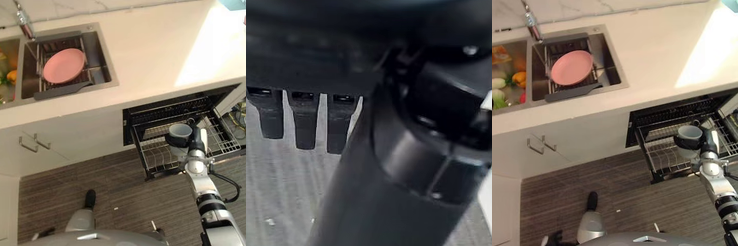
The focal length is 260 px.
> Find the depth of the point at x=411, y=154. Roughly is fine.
2 inches, roughly.
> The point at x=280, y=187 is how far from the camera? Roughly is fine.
24 inches.
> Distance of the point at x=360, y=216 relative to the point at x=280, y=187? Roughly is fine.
About 24 inches apart.
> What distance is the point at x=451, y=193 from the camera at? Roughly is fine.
Looks like 2 inches.
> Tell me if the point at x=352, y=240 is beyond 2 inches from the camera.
yes
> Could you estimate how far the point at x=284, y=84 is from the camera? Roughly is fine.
I'd say 3 inches.
